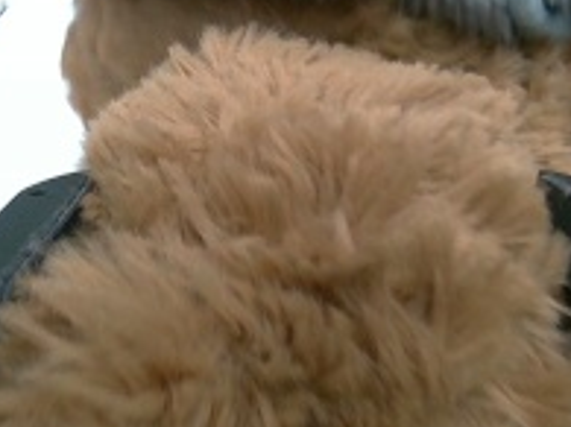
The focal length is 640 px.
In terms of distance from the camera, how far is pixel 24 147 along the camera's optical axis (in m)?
0.250

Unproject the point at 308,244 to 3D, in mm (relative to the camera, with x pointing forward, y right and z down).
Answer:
(74, 3, 3)

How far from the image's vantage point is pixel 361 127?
8.3cm

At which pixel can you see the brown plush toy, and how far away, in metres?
(326, 314), 0.072 metres

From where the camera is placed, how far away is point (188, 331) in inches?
2.71

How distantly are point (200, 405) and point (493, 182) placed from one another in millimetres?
46

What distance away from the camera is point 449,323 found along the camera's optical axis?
0.073 meters

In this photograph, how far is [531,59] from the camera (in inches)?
4.35

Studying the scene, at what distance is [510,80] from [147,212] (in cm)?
6.6

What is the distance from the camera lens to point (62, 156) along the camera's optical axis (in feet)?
0.808

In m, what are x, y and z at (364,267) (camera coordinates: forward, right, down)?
(0.073, 0.009, 0.006)

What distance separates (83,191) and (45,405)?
1.25 inches

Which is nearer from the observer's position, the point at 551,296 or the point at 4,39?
the point at 551,296

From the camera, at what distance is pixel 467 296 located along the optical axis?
0.074 m

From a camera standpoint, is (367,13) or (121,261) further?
(367,13)

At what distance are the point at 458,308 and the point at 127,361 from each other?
0.121 feet

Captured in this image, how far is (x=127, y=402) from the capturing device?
6.4cm

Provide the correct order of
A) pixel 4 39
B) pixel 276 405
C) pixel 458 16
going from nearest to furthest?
pixel 276 405 → pixel 458 16 → pixel 4 39
